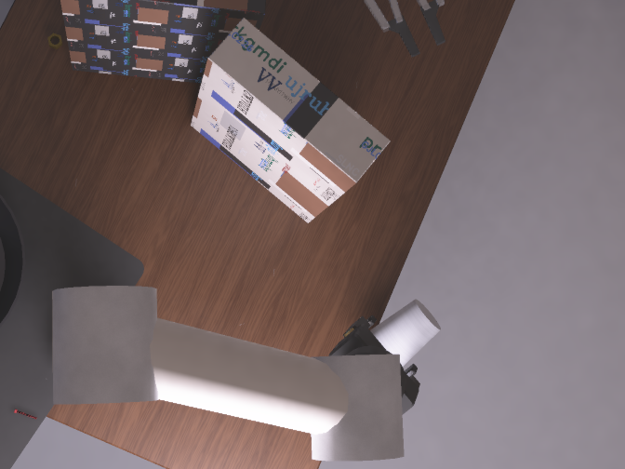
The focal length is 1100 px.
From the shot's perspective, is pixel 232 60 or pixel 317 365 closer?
pixel 317 365

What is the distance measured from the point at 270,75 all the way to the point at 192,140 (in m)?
0.303

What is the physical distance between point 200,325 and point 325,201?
239mm

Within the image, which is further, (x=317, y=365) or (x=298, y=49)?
(x=298, y=49)

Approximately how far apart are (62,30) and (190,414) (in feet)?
1.629

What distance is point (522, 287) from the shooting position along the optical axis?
7.561 feet

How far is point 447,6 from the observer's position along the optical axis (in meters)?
1.444

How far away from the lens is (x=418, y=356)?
224.9 centimetres

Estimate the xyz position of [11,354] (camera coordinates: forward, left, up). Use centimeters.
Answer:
(129.7, 35.5, -14.1)

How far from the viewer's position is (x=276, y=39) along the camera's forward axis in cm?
140.0

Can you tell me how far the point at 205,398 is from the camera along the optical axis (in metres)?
0.905

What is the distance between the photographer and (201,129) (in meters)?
1.348

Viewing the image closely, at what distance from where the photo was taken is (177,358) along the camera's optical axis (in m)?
0.885

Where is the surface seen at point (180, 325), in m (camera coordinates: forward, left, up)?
(0.913, 0.109, -0.075)

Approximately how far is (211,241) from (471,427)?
1072mm

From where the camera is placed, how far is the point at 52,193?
132.9cm
